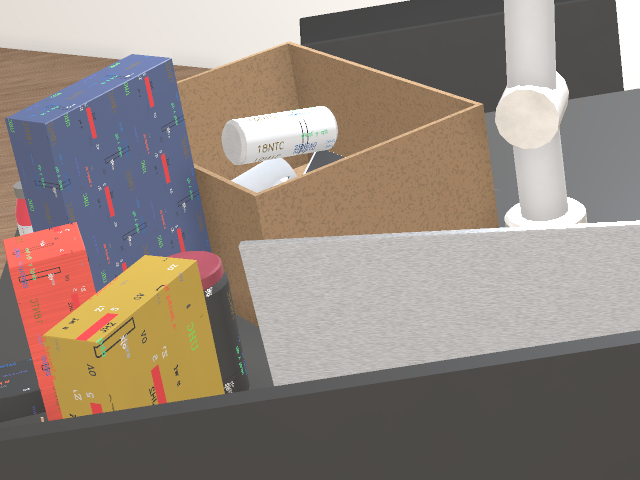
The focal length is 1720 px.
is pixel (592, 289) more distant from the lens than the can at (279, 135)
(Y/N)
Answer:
N
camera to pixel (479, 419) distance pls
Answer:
1.35 meters
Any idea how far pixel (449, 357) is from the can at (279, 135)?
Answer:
0.54 meters
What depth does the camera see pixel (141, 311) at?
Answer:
1.48 meters
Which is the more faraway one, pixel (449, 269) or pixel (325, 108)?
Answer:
Pixel (325, 108)
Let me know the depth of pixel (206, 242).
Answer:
1.90 meters
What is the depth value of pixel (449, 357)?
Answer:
1.55 meters
